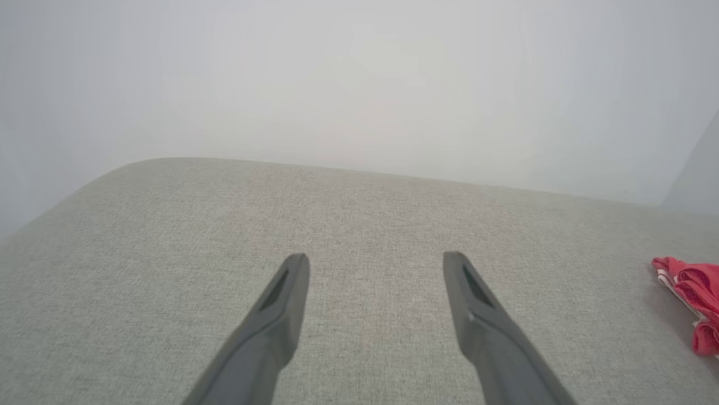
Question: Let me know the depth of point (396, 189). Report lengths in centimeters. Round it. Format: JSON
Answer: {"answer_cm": 43}

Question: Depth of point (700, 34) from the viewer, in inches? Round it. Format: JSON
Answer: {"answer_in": 21}

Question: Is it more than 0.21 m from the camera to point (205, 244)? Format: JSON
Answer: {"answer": true}

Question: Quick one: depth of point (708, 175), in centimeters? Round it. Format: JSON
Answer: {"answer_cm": 65}

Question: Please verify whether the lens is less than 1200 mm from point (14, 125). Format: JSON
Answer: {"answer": true}

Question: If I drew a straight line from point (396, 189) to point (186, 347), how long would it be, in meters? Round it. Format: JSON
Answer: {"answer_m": 0.29}

